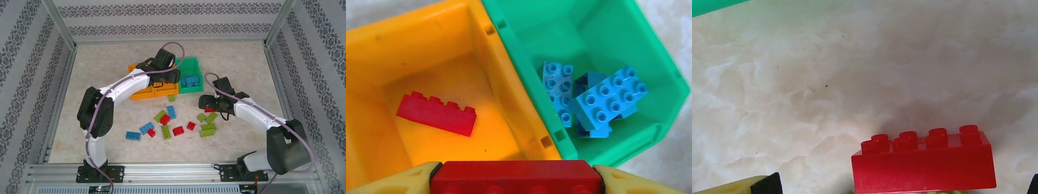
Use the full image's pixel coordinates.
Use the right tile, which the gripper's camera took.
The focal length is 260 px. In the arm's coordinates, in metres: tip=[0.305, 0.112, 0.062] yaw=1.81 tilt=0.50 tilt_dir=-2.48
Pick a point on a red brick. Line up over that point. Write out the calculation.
Red brick: pixel (925, 162)
Spot straight below the gripper: (915, 170)
Offset right in the image ~ 0.004 m
Offset up in the image ~ 0.004 m
Image right, in the arm's axes = (cos(yaw), sin(yaw)) = (cos(1.81), sin(1.81)) = (-0.237, 0.972)
Image up, in the arm's axes = (-sin(yaw), cos(yaw)) = (-0.972, -0.237)
Move = offset right * image right + offset up * image up = 0.004 * (-0.237, 0.972) + 0.004 * (-0.972, -0.237) = (-0.005, 0.003) m
Target = tip + move = (0.305, 0.112) + (-0.005, 0.003) = (0.300, 0.115) m
Distance to move = sqrt((-0.005)**2 + 0.003**2) = 0.006 m
Already lined up (within 0.02 m)? 0.006 < 0.02, so yes
